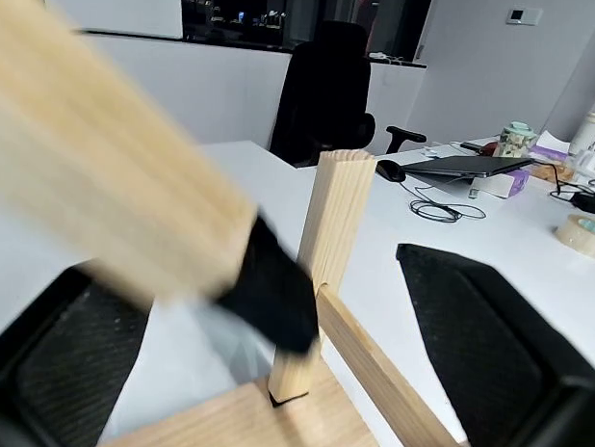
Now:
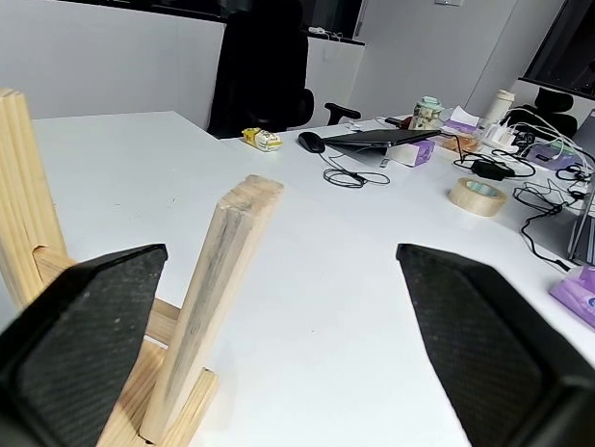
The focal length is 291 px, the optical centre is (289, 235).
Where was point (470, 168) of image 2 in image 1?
[569, 200]
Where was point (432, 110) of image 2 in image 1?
[523, 136]
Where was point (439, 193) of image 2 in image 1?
[543, 230]
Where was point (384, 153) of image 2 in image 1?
[471, 182]
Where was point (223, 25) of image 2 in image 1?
[289, 56]
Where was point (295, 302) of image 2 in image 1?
[417, 363]
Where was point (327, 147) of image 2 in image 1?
[408, 176]
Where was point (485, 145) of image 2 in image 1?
[580, 175]
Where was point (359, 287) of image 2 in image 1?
hidden
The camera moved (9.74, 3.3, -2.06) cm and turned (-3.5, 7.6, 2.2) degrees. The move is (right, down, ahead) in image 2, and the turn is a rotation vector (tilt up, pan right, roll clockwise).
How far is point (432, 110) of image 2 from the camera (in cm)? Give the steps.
Match in image 1: (523, 136)
Lens distortion: small
Without the rotation = (523, 136) rotated by (3.5, -7.6, -2.2) degrees = (466, 118)
Shift in x = 466 - 432 = 34 px
Pixels from centre = 466 - 289 = 177 px
Depth = (focal length · move right - pixels from centre · move ahead) / shift = (291 · 9.74 - 177 · (-2.06)) / 34 = (2834.34 - (-364.62)) / 34 = 3198.96 / 34 = 94.1 cm
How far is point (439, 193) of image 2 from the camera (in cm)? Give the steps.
Match in image 1: (543, 230)
Lens distortion: small
Without the rotation = (543, 230) rotated by (3.5, -7.6, -2.2) degrees = (482, 205)
Shift in x = 482 - 439 = 43 px
Pixels from centre = 482 - 289 = 193 px
Depth = (focal length · move right - pixels from centre · move ahead) / shift = (291 · 9.74 - 193 · (-2.06)) / 43 = (2834.34 - (-397.58)) / 43 = 3231.92 / 43 = 75.2 cm
